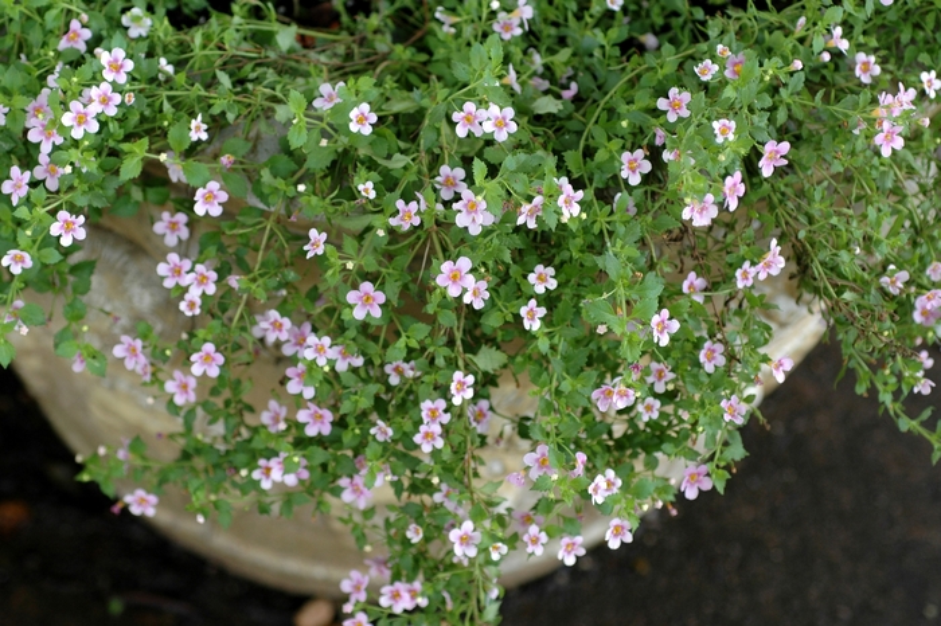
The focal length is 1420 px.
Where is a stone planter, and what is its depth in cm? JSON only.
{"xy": [249, 529], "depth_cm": 81.6}
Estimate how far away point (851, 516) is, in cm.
93.3
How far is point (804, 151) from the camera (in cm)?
58.0
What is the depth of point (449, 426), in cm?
57.7
